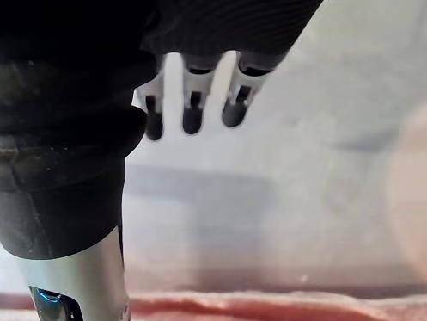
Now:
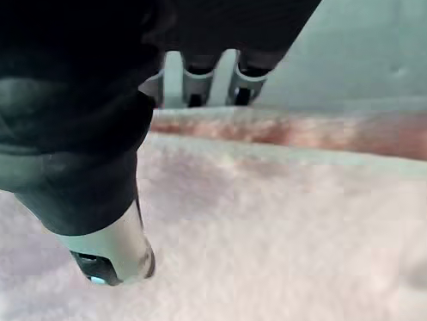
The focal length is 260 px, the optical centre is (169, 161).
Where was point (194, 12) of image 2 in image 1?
on the gripper
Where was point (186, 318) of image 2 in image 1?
out of view
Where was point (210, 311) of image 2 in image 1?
out of view
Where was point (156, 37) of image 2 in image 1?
on the gripper
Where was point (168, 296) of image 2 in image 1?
out of view
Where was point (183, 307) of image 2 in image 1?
out of view
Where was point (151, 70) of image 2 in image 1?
on the gripper
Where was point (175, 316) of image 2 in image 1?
out of view
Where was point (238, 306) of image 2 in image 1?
out of view
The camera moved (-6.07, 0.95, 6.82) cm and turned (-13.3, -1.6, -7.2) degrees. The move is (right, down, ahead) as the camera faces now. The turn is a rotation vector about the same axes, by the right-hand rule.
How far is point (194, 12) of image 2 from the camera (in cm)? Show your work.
In image 1: it moves with the camera, so can't triangulate
Estimated depth ≈ 6.9 cm
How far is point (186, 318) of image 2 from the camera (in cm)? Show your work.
In image 1: out of view, so can't triangulate
Estimated depth ≈ 17.8 cm
